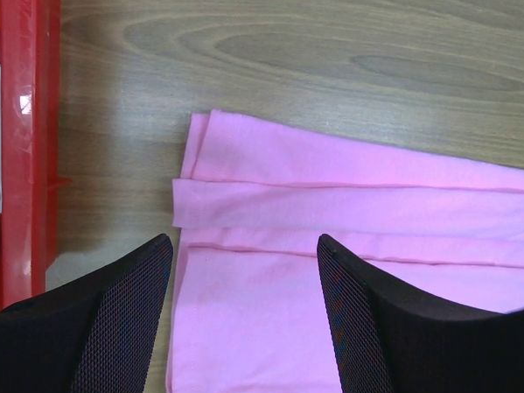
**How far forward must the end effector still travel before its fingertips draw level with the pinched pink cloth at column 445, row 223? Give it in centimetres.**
7.9

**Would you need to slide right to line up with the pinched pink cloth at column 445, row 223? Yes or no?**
Yes

